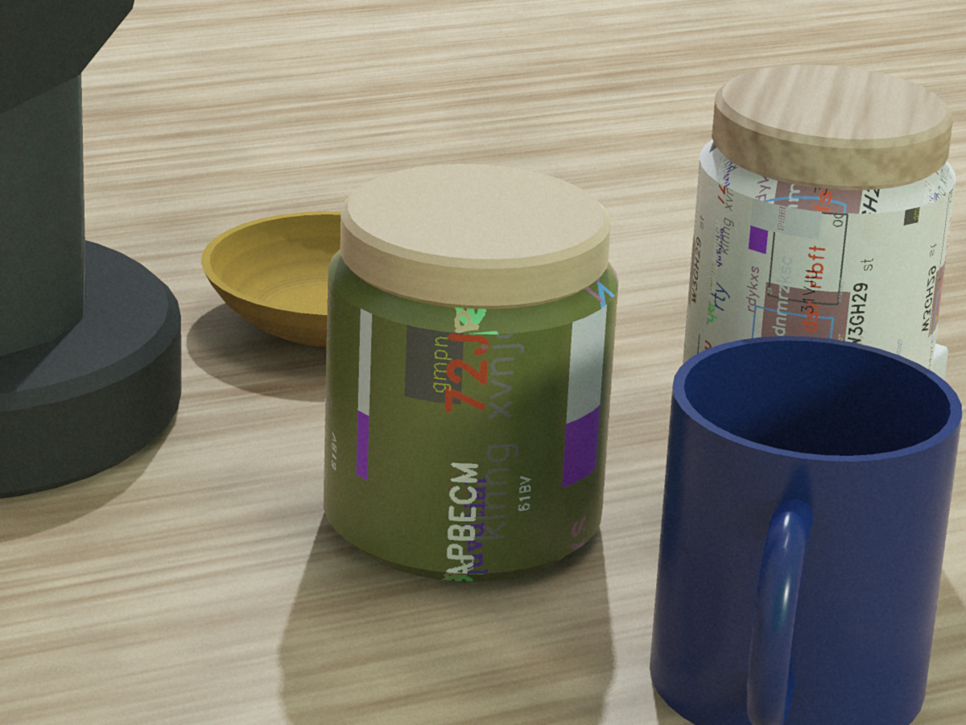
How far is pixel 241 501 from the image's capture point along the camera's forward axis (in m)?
0.800

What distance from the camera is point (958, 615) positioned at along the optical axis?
2.478 ft

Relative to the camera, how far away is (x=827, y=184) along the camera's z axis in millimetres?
726

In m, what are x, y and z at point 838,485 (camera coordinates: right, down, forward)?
(0.088, 0.030, 0.654)

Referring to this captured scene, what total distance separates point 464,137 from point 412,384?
0.382m

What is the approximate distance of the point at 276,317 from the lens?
878mm

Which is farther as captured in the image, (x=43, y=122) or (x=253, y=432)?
(x=253, y=432)

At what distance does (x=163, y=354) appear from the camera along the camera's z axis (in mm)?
822

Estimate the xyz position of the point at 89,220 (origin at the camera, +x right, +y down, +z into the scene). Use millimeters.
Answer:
(-149, -54, 999)

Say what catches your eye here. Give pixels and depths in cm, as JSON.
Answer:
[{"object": "jar", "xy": [468, 370], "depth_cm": 72.6}]

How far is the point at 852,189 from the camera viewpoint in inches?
28.69

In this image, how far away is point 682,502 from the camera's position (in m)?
0.681

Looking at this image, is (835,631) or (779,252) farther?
(779,252)

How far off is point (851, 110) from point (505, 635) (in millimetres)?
177

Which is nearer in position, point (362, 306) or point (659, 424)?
point (362, 306)

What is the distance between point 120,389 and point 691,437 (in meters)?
0.210

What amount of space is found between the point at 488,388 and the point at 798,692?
12.2 cm

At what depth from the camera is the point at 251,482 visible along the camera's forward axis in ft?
2.660
